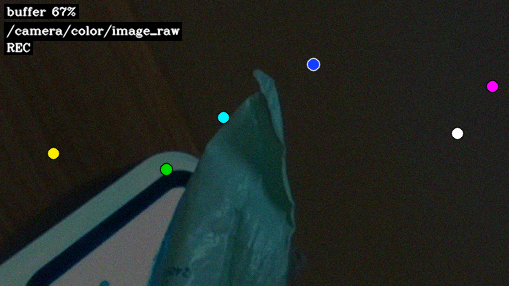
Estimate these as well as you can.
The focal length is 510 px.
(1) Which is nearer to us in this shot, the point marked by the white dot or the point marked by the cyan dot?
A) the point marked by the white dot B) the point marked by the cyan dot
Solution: A
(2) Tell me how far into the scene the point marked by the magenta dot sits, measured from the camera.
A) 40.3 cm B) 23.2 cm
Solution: B
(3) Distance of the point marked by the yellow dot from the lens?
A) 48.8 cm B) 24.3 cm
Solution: B
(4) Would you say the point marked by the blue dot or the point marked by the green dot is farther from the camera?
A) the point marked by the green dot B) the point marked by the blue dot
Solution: B
